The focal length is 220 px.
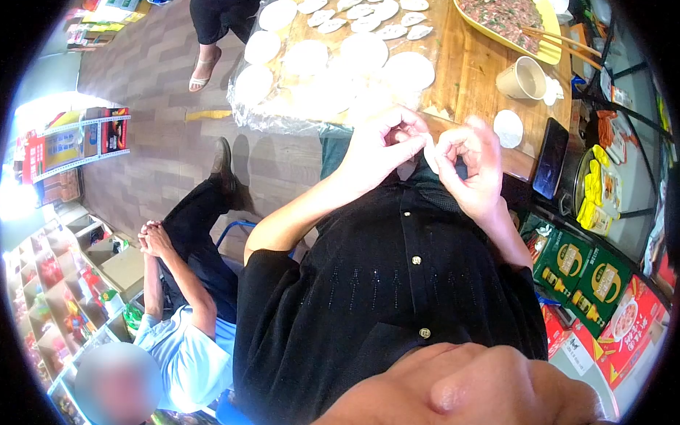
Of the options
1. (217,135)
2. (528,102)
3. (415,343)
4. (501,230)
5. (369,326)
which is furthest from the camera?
(217,135)

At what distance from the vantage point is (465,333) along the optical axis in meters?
0.173

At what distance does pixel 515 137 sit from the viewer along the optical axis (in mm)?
305

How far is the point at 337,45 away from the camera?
1.056 feet

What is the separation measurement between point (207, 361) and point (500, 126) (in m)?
0.861

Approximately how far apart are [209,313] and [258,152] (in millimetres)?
821

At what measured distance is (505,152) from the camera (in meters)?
0.326

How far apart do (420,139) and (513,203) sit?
2.973ft

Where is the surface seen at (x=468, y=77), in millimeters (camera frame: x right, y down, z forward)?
(228, -243, 296)

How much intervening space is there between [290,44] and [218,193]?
2.574ft

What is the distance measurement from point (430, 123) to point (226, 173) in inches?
36.12

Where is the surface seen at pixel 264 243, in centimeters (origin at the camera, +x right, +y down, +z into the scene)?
(-12.4, 4.9, 34.9)

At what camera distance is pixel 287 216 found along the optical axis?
321 millimetres

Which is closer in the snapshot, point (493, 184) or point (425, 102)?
point (493, 184)

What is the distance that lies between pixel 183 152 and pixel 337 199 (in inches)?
54.07

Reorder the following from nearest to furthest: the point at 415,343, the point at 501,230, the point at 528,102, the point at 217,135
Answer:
the point at 415,343 → the point at 501,230 → the point at 528,102 → the point at 217,135

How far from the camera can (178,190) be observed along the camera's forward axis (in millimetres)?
1221

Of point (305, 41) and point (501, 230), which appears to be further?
point (305, 41)

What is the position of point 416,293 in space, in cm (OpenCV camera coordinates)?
(8.2, 8.5, 21.7)

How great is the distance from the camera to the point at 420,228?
0.297 metres

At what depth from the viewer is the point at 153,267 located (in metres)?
0.622

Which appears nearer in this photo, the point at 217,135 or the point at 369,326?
the point at 369,326

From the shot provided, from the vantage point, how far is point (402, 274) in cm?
23.9
